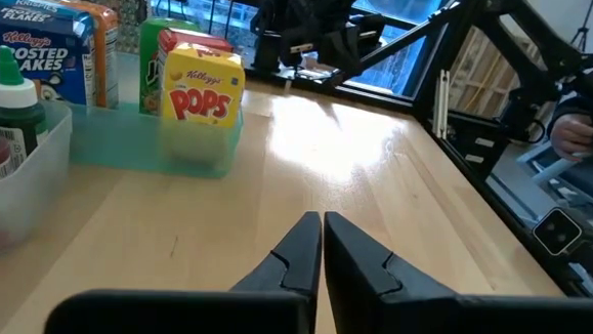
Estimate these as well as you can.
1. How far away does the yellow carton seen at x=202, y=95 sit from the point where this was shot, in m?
About 0.328m.
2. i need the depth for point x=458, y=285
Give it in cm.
About 31.7cm.
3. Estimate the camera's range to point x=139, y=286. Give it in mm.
About 232mm.
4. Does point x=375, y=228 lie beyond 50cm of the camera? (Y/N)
N.
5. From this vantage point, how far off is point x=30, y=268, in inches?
About 8.7in.
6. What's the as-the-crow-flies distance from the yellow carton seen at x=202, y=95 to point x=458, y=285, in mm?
About 309mm.
